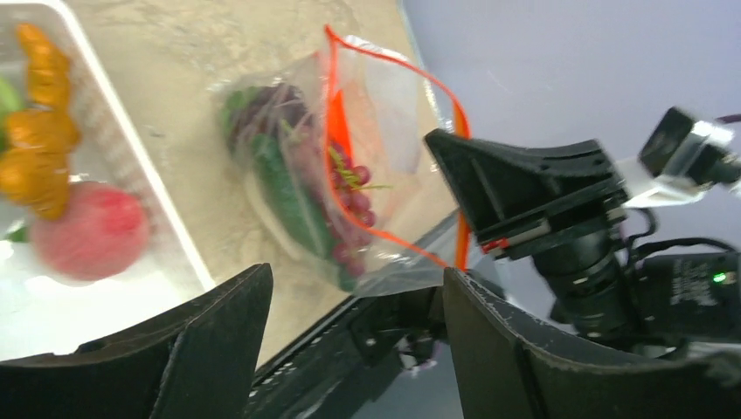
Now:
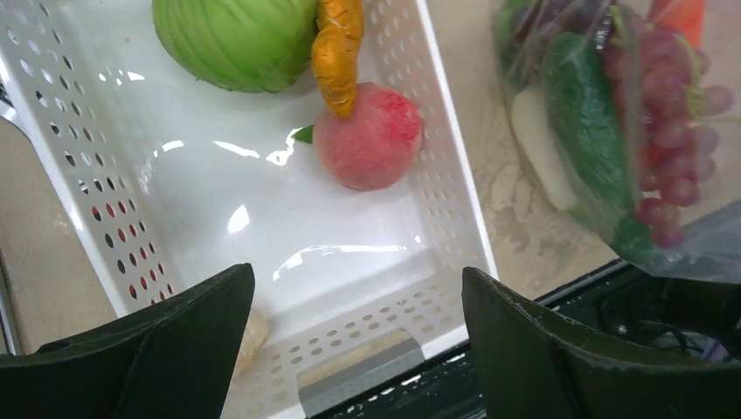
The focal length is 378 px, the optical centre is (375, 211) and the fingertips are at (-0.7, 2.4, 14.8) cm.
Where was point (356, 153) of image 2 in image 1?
[76, 248]
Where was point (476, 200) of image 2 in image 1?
[203, 270]
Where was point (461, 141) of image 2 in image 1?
[180, 225]
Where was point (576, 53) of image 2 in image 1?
[264, 149]
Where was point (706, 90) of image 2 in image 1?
[354, 169]
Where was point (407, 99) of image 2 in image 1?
[127, 193]
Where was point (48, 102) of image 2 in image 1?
out of view
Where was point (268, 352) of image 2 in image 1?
out of view
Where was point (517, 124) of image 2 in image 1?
[250, 198]
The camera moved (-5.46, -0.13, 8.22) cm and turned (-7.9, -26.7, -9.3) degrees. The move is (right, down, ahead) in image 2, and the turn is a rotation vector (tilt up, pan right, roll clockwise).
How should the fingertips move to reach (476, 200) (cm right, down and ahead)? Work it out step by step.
Match in image 1: (203, 270)
Lens distortion: small
Without the rotation = (203, 270) rotated by (7.9, 26.7, 9.3) degrees = (387, 202)
Parallax in x = 387 − 476 = -89 px
Pixels from centre = 387 − 375 = 12 px
Depth = (focal length × move right − pixels from centre × move ahead) ÷ parallax = (378 × (-5.46) − 12 × 8.22) ÷ (-89) = (-2063.88 − 98.64) ÷ (-89) = -2162.52 ÷ (-89) = 24.3 cm
Right of the camera = (x − centre x) × depth ÷ focal length = (476 − 375) × 24.3 ÷ 378 = 6.5 cm
Down from the camera = (y − centre y) × depth ÷ focal length = (200 − 211) × 24.3 ÷ 378 = -0.7 cm
Offset = (right, down, depth) − fingertips = (6.5, -0.7, 24.3) − (-0.7, 2.4, 14.8) = (7.2, -3.1, 9.5) cm
If I closed now, would that point be between the fingertips? no
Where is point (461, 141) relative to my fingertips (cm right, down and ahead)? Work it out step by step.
Match in image 1: (180, 225)
Lens distortion: small
Without the rotation = (180, 225) rotated by (7.9, 26.7, 9.3) degrees = (374, 158)
Parallax in x = 374 − 461 = -87 px
Pixels from centre = 374 − 375 = -1 px
Depth = (focal length × move right − pixels from centre × move ahead) ÷ parallax = (378 × (-5.46) − (-1) × 8.22) ÷ (-87) = (-2063.88 − (-8.22)) ÷ (-87) = -2055.66 ÷ (-87) = 23.6 cm
Right of the camera = (x − centre x) × depth ÷ focal length = (461 − 375) × 23.6 ÷ 378 = 5.4 cm
Down from the camera = (y − centre y) × depth ÷ focal length = (141 − 211) × 23.6 ÷ 378 = -4.4 cm
Offset = (right, down, depth) − fingertips = (5.4, -4.4, 23.6) − (-0.7, 2.4, 14.8) = (6.1, -6.8, 8.8) cm
If I closed now, would that point be between the fingertips? no
